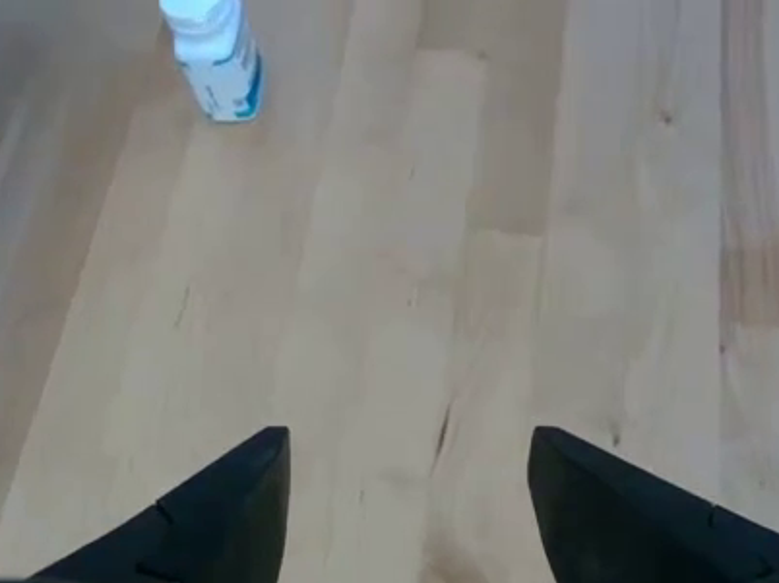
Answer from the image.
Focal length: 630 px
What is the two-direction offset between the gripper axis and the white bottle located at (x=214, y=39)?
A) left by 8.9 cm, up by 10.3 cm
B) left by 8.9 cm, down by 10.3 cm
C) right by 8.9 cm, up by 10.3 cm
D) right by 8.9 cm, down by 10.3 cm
A)
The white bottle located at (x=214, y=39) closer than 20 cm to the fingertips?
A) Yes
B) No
B)
